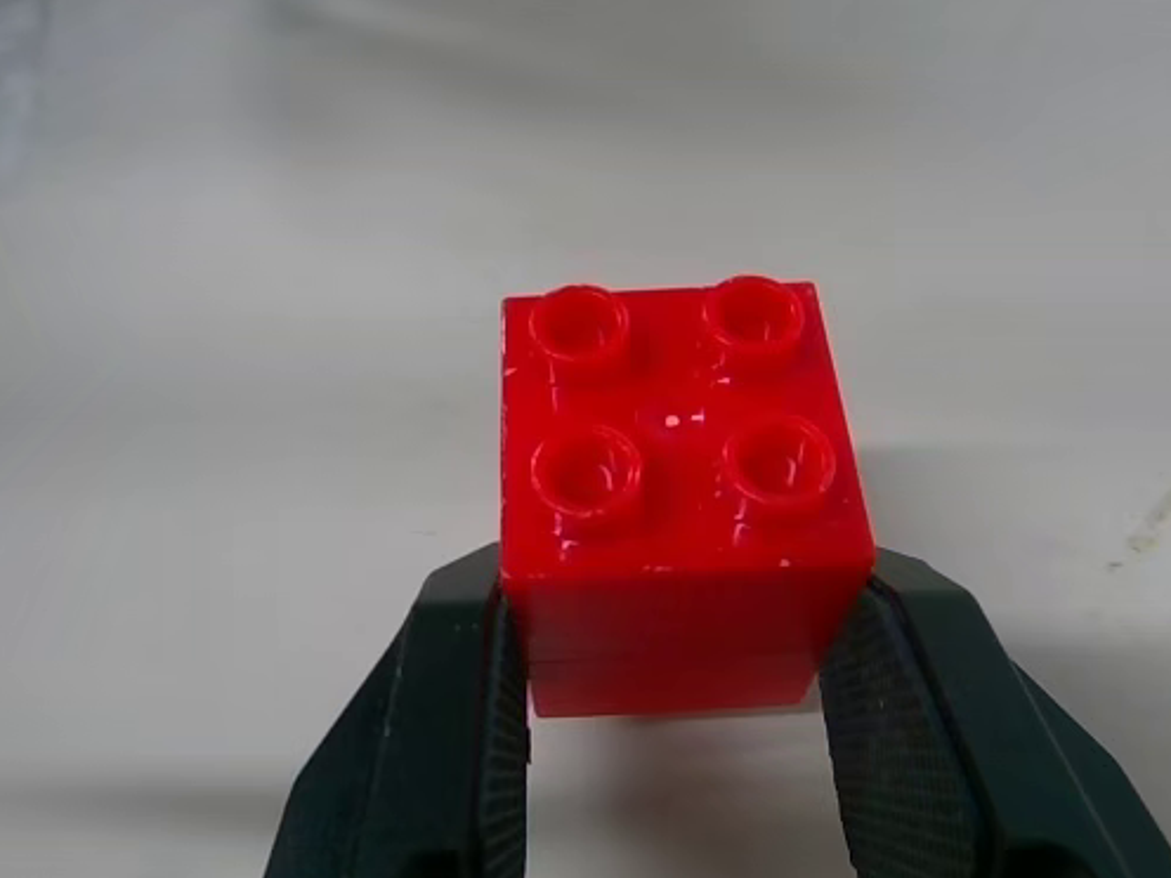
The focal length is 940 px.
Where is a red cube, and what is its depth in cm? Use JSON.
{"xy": [683, 487], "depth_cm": 7.9}
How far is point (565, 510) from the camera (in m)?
0.076
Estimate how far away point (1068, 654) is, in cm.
10.8
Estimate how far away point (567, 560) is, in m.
0.076
